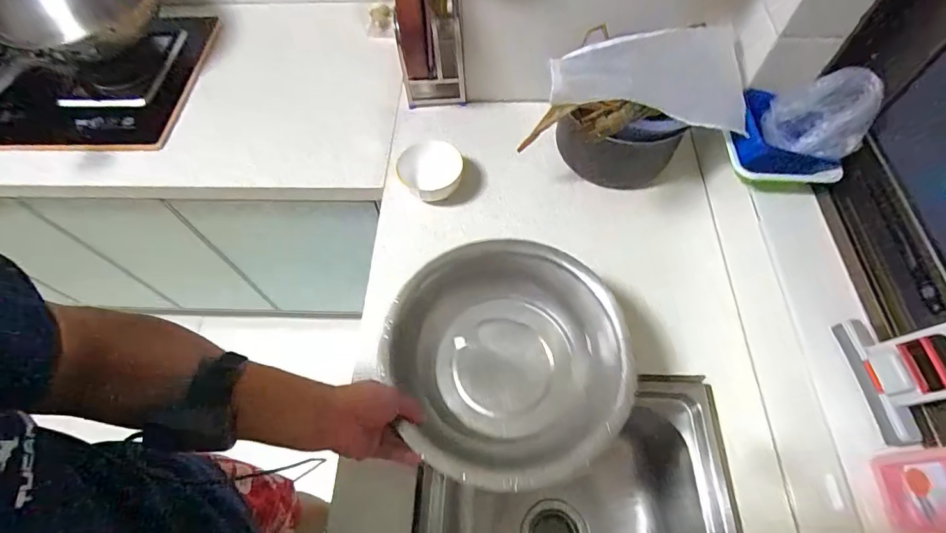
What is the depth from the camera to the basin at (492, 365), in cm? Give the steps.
Edges: (379, 362), (634, 362)
Real size across the view ≈ 34.2 cm
Size in pixels = 634 - 379 = 255 px
Focal length ≈ 440 px
Depth = focal length · real size / size in pixels = 440 · 34.2 / 255 = 59.0 cm
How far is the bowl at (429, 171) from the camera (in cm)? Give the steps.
Edges: (395, 167), (463, 167)
Real size across the view ≈ 12.5 cm
Size in pixels = 463 - 395 = 68 px
Depth = focal length · real size / size in pixels = 440 · 12.5 / 68 = 80.9 cm
